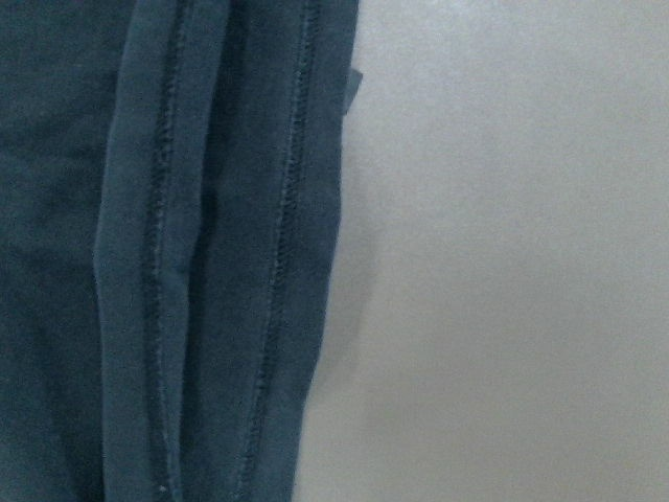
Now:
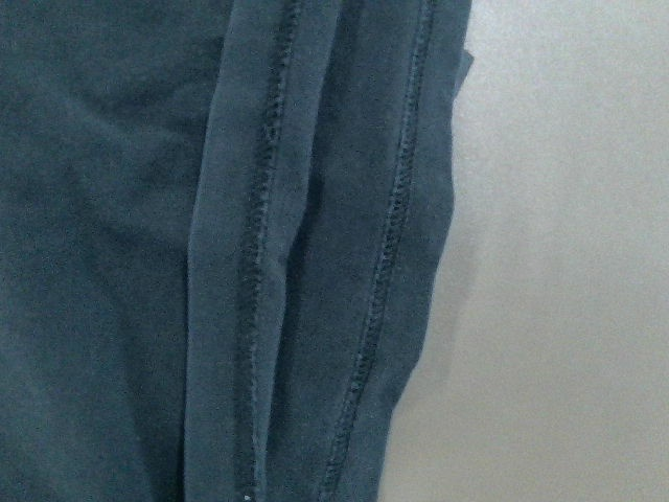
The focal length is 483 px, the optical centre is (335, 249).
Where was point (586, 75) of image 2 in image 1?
[474, 82]
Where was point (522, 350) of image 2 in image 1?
[424, 342]
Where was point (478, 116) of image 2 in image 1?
[370, 127]
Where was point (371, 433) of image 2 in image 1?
[282, 425]
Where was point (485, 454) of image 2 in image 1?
[394, 440]
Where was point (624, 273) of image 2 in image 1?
[521, 265]
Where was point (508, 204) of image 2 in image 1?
[403, 207]
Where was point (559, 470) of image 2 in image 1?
[468, 452]
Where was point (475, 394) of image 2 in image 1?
[381, 385]
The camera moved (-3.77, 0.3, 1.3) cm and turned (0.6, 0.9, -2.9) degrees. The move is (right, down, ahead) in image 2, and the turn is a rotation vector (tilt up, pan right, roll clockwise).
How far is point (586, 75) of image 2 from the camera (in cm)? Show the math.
Match in image 1: (474, 82)
Lens distortion: small
With the camera's turn undone = (474, 82) rotated by (-0.6, -0.9, 2.9) degrees = (473, 95)
Disparity in x = 473 − 586 = -113 px
Pixels from centre = 473 − 335 = 138 px
Depth = (focal length × move right − pixels from centre × move ahead) / disparity = (483 × (-3.77) − 138 × 1.3) / (-113) = (-1820.91 − 179.4) / (-113) = -2000.31 / (-113) = 17.7 cm
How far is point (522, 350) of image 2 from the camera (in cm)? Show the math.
Match in image 1: (424, 342)
Lens distortion: small
With the camera's turn undone = (424, 342) rotated by (-0.6, -0.9, 2.9) degrees = (411, 351)
Disparity in x = 411 − 522 = -111 px
Pixels from centre = 411 − 335 = 76 px
Depth = (focal length × move right − pixels from centre × move ahead) / disparity = (483 × (-3.77) − 76 × 1.3) / (-111) = (-1820.91 − 98.8) / (-111) = -1919.71 / (-111) = 17.3 cm
